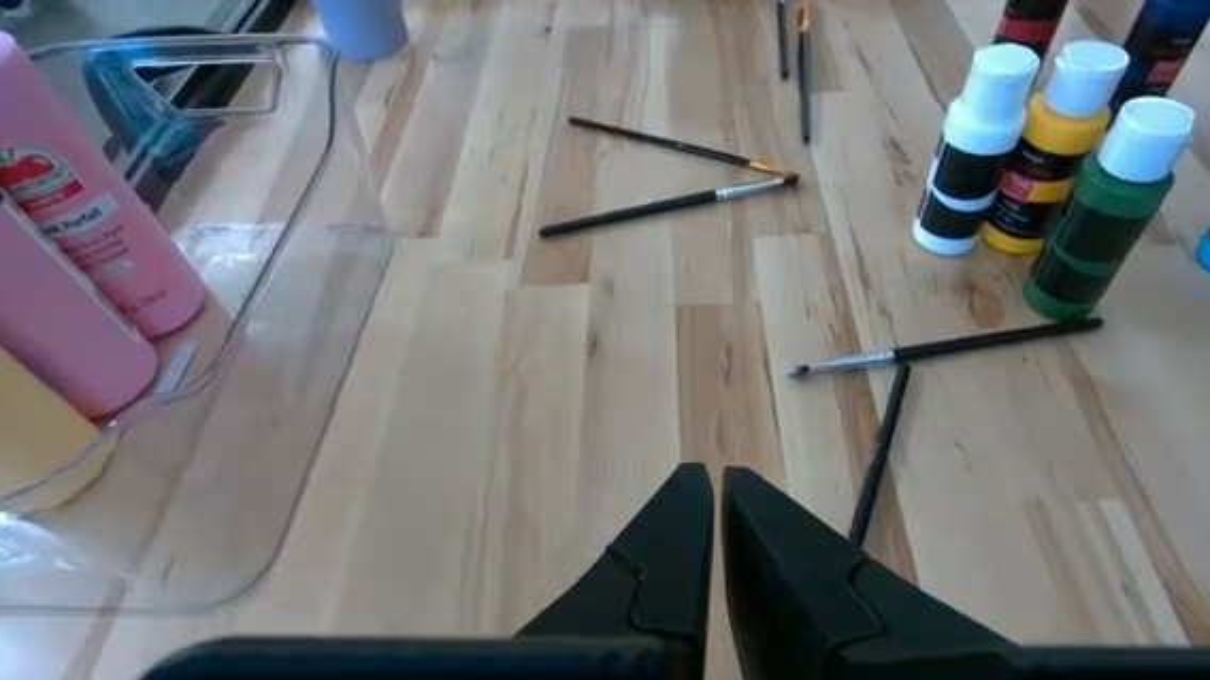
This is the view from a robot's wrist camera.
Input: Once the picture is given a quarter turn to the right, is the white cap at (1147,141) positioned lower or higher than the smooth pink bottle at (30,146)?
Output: Lower
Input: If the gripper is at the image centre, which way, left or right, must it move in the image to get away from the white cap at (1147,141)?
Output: Left
